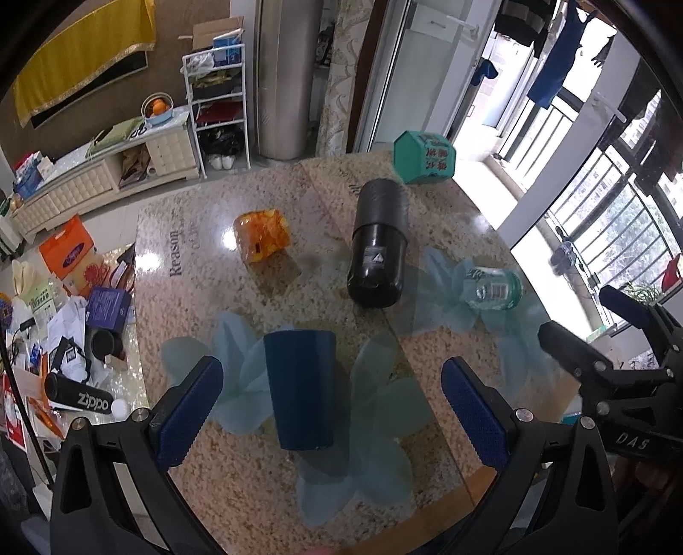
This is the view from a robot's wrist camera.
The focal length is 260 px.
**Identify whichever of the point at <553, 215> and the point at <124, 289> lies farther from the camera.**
point at <553, 215>

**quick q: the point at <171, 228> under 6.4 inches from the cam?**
No

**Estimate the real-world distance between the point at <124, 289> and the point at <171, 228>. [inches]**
17.2

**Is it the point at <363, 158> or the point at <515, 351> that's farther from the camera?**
point at <363, 158>

